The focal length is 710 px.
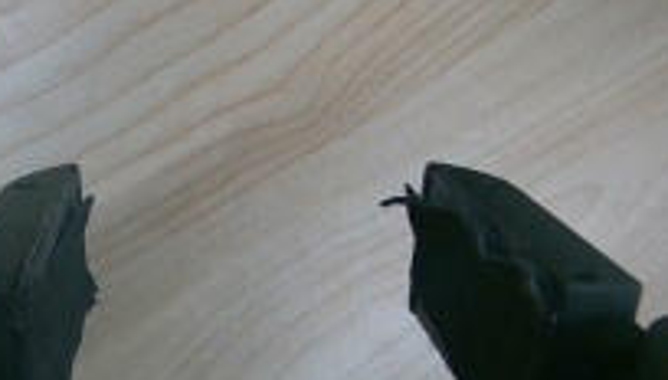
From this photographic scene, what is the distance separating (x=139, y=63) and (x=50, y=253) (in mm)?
92

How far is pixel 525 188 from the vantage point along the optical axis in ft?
0.648

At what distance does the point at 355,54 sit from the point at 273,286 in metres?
0.063

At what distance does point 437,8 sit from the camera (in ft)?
0.646

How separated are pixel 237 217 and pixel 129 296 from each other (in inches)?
1.25

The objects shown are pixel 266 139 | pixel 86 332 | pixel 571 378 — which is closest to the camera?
pixel 571 378

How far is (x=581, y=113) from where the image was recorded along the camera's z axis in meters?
0.207

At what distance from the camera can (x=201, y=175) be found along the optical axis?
6.63 inches

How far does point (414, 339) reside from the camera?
18.0 cm

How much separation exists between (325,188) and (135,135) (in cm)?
4.8

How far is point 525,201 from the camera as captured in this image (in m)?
0.102

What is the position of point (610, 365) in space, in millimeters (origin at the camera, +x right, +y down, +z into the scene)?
(30, 19, 83)

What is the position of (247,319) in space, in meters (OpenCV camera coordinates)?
(-0.021, 0.031, 0.167)

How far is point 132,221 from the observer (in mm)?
161

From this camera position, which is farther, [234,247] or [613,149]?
[613,149]

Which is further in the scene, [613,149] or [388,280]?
[613,149]

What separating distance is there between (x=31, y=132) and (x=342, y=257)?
8.0 centimetres

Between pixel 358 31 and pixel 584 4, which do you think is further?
pixel 584 4

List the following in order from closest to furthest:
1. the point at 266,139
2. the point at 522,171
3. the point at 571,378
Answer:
the point at 571,378, the point at 266,139, the point at 522,171

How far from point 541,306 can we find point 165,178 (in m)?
0.105

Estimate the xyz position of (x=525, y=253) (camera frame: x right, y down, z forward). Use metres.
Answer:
(0.022, 0.008, 0.089)

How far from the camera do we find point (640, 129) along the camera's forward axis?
0.697 ft

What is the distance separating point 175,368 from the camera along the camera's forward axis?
6.25 inches
